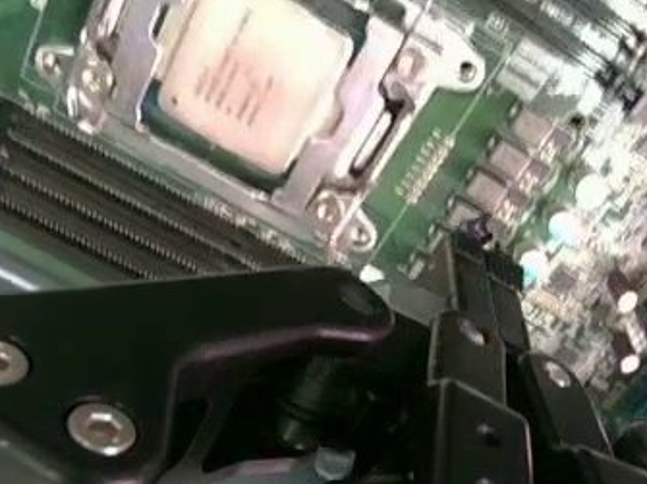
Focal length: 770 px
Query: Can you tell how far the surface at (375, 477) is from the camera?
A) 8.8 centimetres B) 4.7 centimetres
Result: A) 8.8 centimetres
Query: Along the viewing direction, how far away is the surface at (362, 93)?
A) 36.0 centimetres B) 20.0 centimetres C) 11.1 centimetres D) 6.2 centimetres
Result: B) 20.0 centimetres
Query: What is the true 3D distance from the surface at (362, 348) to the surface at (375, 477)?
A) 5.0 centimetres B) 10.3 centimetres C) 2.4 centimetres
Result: C) 2.4 centimetres
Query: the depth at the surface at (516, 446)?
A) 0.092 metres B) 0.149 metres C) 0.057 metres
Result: A) 0.092 metres
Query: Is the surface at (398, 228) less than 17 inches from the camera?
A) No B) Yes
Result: B) Yes
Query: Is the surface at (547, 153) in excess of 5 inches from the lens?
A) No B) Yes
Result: B) Yes
